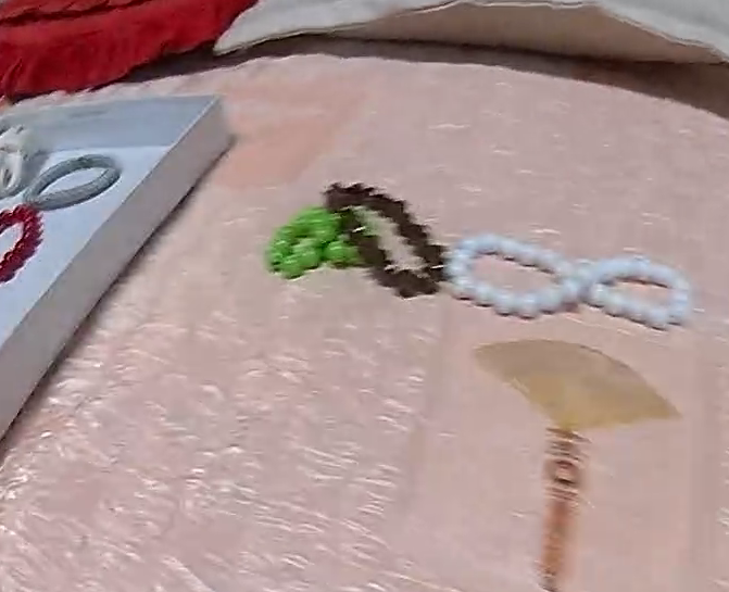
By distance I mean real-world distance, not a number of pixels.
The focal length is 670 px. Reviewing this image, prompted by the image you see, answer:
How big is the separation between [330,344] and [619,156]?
22.0cm

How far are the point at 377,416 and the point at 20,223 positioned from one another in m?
0.249

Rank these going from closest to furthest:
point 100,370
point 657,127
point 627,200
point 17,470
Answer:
1. point 17,470
2. point 100,370
3. point 627,200
4. point 657,127

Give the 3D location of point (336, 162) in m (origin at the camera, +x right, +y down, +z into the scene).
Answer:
(-0.015, -0.075, 0.366)

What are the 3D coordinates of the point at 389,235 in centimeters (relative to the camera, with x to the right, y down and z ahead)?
(1.1, -2.8, 31.0)

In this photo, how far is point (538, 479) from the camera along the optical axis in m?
0.203

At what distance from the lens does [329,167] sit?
1.188ft

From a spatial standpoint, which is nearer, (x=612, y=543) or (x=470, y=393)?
(x=612, y=543)

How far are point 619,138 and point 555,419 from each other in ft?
0.768

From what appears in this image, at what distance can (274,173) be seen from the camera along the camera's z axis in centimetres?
36.2

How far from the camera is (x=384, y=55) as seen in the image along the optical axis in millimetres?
497

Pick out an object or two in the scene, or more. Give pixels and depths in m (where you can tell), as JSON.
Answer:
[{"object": "brown bead bracelet", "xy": [391, 244]}, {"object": "pink bedspread", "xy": [244, 516], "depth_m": 0.199}, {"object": "white pearl strand", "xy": [570, 282]}, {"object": "fan-shaped hairpin", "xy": [570, 407], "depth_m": 0.226}]

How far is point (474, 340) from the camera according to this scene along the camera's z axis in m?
0.254

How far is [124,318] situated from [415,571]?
0.170 m

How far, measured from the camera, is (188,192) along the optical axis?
35.7cm

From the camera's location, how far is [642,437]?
8.44 inches

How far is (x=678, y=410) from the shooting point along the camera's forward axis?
223 mm

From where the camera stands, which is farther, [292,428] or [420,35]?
[420,35]
